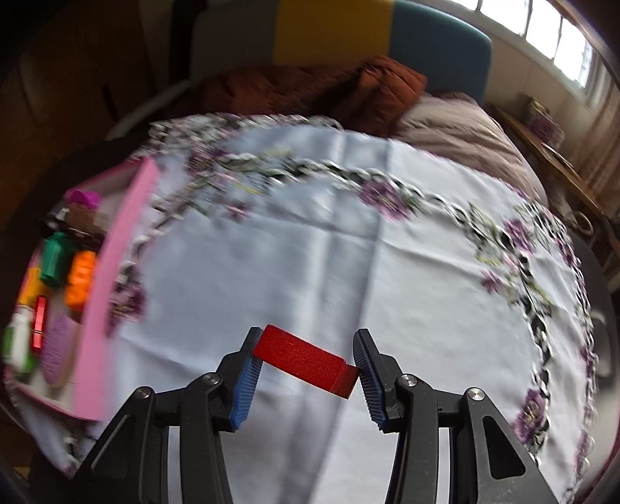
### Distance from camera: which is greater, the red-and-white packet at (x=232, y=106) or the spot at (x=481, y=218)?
No red-and-white packet visible.

### Tell me the distance from the viewpoint to the spot at (x=413, y=330). Answer in cm. A rough figure will do. Digits only.
17

### Please tell me the depth of the red block at (x=308, y=363) as seen from the camera. Answer in cm. A rough figure will do. Digits only.
9

### Depth reading at the spot at (x=208, y=128), in cm? A rough figure will do. Digits only.
31

